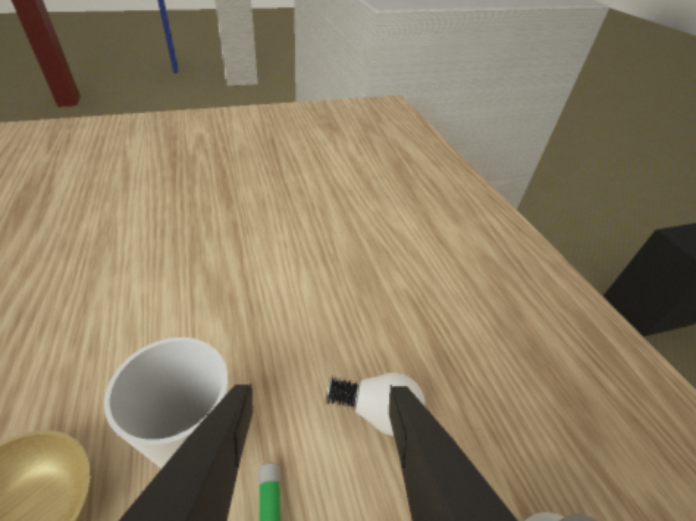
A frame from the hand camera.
Can you tell if the cup near (165, 395) is more than 50 centimetres away from the camera? Answer in JSON.
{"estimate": false}
What's the range from the camera to the point at (181, 94) in centimeters? Answer in JSON.
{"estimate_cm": 231.5}
What distance is the bulb near (370, 396) from the camera at in centimeters? Answer in JSON.
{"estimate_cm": 31.7}
Let me know the depth of the point at (310, 402). Measure in centimeters. Answer in JSON.
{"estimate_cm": 35.1}
